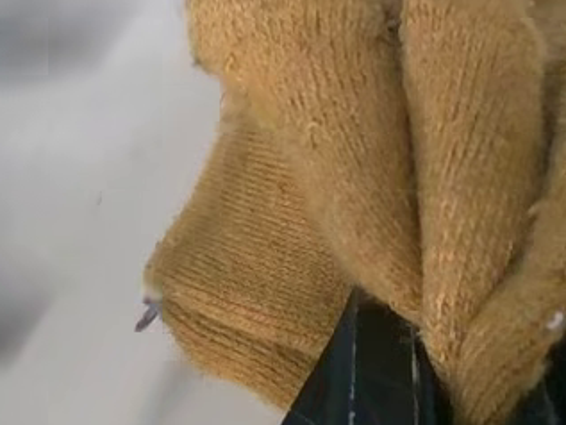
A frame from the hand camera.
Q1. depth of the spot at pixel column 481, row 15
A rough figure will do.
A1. I'd estimate 0.07m.

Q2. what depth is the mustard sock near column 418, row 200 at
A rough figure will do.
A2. 0.07m or so.

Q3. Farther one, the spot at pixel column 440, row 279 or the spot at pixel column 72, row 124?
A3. The spot at pixel column 72, row 124.

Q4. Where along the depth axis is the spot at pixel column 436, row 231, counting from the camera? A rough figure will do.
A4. 0.07m or so.

